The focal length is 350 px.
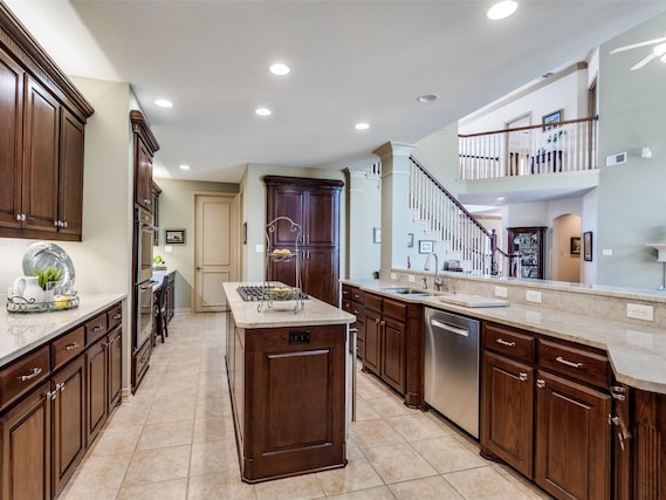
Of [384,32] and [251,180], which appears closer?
[384,32]

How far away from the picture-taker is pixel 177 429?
2532mm

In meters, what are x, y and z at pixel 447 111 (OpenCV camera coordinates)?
(1.12, -1.35, 3.52)

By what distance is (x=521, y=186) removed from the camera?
7.13m

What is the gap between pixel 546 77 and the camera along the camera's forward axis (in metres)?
9.21

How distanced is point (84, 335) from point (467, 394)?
7.93 feet

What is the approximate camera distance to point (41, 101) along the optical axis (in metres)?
2.12

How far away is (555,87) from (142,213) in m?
10.0

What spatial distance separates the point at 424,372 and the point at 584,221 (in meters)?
6.62

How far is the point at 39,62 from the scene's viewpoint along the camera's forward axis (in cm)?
203

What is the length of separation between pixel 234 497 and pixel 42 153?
2.31m

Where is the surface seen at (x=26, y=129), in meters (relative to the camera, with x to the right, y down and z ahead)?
(-1.75, -0.69, 1.95)

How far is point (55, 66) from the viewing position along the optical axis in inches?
85.2

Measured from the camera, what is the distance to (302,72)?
2698mm

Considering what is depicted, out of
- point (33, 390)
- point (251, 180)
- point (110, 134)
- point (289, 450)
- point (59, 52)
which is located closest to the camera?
point (33, 390)

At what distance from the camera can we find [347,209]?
20.2 feet

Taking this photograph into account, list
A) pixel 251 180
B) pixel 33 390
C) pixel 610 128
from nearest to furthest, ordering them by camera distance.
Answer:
pixel 33 390
pixel 251 180
pixel 610 128

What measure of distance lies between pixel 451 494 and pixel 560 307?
133 centimetres

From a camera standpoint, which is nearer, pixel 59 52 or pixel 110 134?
pixel 59 52

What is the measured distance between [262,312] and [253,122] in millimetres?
2382

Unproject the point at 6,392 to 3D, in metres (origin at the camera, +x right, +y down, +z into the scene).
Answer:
(-1.18, 0.52, 1.24)

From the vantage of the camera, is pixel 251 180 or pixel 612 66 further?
pixel 612 66

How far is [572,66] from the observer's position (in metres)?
8.40
